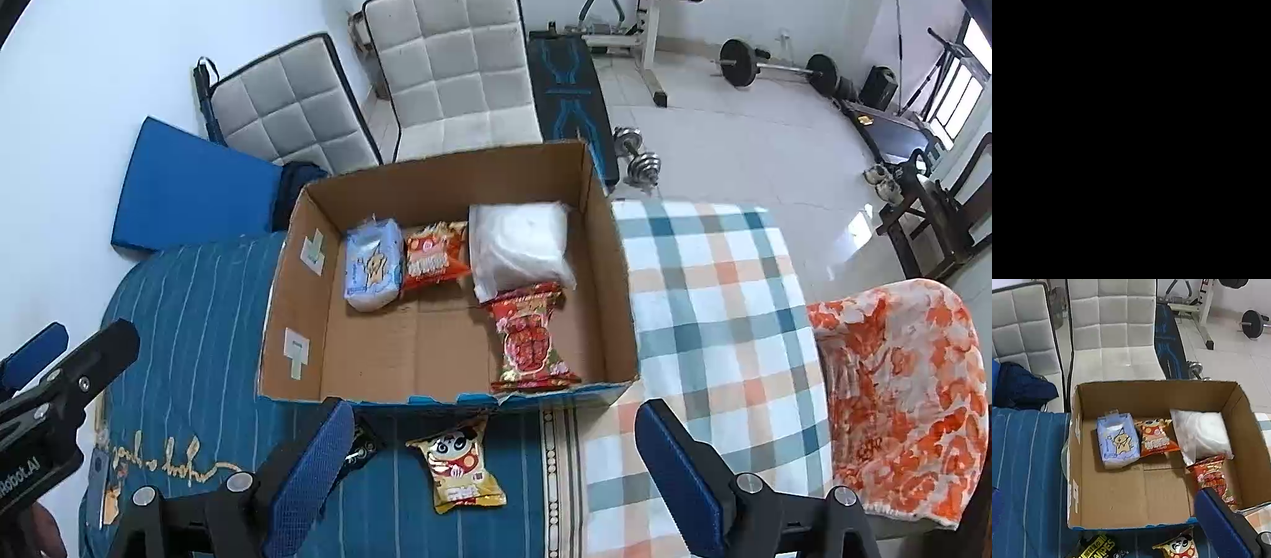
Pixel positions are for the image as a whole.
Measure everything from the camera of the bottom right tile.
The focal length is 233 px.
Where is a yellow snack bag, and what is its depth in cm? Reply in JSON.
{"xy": [1180, 557], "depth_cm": 32.3}
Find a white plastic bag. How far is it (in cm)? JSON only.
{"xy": [1202, 435], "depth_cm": 40.7}
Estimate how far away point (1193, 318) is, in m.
2.03
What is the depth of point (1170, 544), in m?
0.34
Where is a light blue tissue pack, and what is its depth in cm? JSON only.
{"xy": [1118, 442], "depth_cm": 43.8}
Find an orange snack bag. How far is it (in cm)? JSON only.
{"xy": [1155, 438], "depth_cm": 42.8}
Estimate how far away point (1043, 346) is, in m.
0.94
